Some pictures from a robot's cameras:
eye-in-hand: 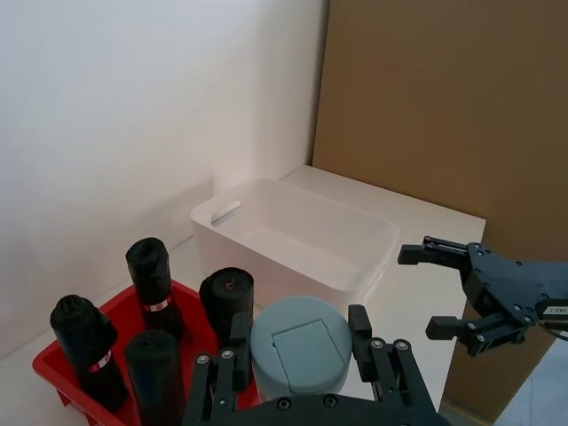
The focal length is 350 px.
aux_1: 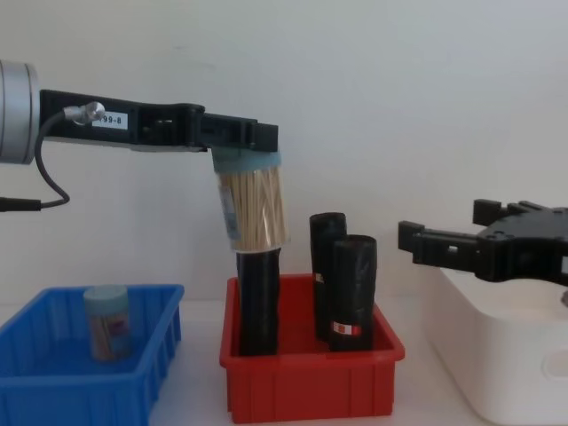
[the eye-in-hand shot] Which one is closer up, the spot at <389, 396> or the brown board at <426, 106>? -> spot at <389, 396>
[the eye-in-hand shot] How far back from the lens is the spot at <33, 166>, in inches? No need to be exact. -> 16
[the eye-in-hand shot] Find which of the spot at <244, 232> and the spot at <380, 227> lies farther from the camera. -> spot at <244, 232>
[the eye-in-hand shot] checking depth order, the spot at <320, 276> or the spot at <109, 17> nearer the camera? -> spot at <109, 17>
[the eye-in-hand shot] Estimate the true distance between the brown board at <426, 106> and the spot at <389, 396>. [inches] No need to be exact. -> 30
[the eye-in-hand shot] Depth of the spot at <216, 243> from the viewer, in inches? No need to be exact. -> 21
